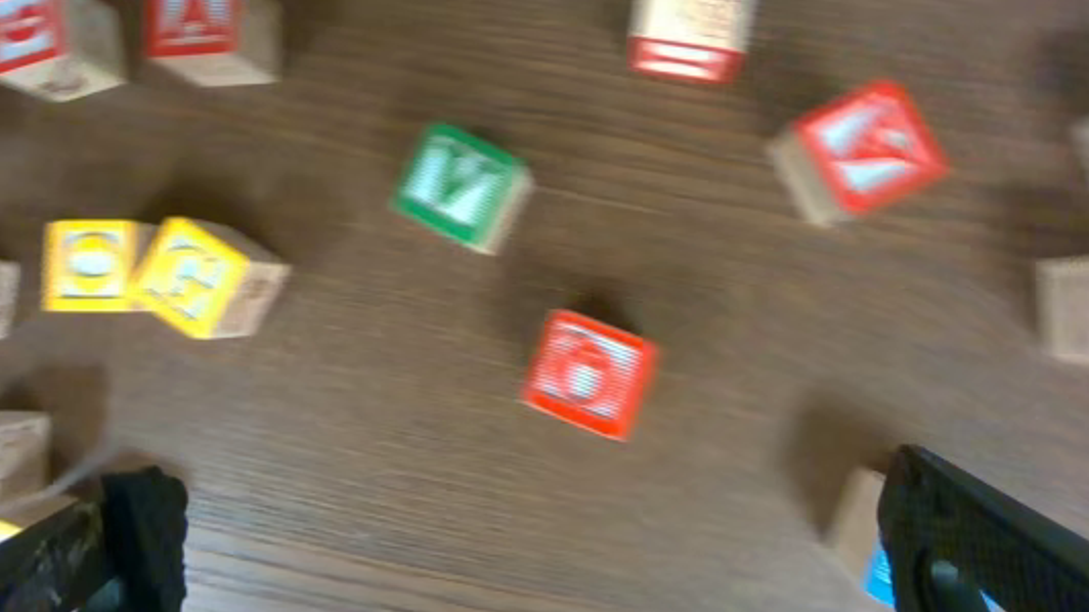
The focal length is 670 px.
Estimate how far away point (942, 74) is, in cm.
21.8
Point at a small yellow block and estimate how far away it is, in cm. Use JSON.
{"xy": [95, 246], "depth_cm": 22.0}
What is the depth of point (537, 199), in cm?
23.3
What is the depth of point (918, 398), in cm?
21.2
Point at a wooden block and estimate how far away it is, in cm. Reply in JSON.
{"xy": [50, 29], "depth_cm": 22.9}
